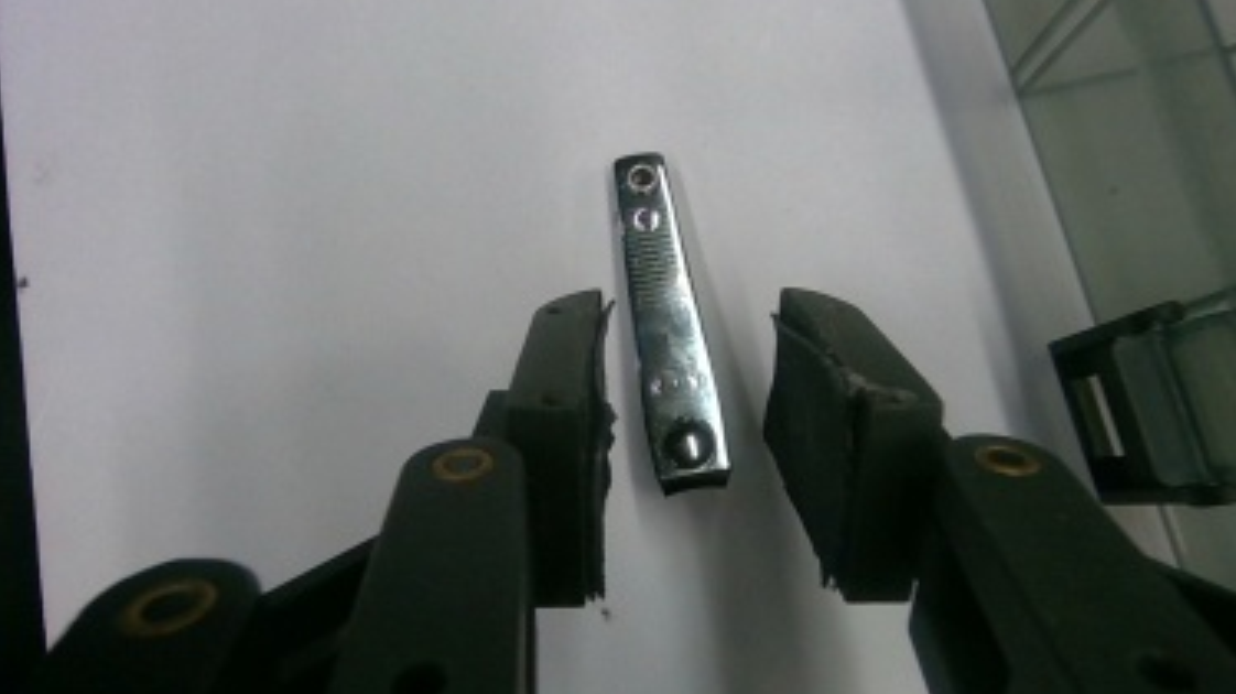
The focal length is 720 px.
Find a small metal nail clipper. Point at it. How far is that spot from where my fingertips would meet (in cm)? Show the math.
Where the fingertips would meet: at (696, 408), depth ≈ 11.2 cm
Small metal nail clipper: at (672, 325), depth ≈ 11.5 cm
Forward = object depth - fingertip depth = 11.5 - 11.2 = 0.3 cm
Right of the fingertips ≈ -0.4 cm
Down from the fingertips ≈ -1.3 cm
Straight-line distance = √(forward² + right² + down²) = √(0.3² + (-0.4)² + (-1.3)²) = 1.4 cm
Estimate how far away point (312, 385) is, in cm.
12.2
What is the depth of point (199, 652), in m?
0.051
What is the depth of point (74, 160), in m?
0.131
